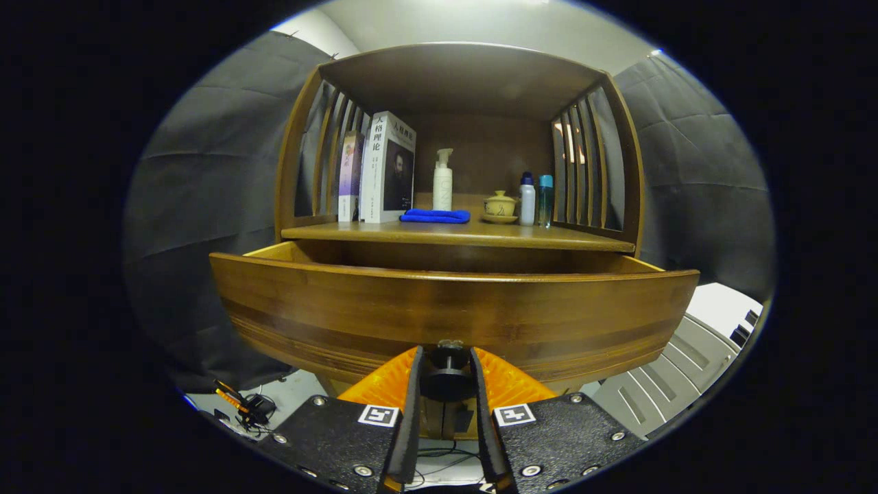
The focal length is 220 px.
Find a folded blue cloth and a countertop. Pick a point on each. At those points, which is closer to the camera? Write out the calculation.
Folded blue cloth: pixel (435, 216), depth ≈ 46.4 cm
Countertop: pixel (466, 234), depth ≈ 27.7 cm
Comparison: 27.7 < 46.4
Answer: countertop
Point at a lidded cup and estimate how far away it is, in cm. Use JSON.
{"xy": [500, 206], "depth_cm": 47.8}
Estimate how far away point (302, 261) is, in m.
0.305
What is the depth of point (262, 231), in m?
0.673
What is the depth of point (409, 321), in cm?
14.5
